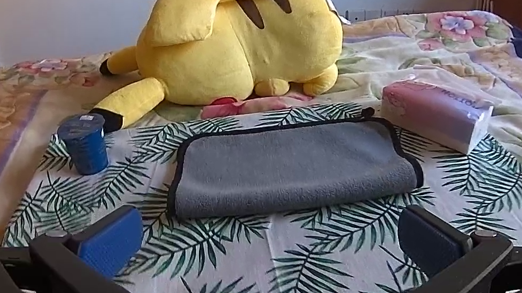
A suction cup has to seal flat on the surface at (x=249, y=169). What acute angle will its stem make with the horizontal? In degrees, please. 87
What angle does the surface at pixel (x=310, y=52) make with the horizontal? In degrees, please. 88
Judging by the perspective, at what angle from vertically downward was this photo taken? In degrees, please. 58
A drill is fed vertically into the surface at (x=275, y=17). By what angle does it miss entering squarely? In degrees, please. 58
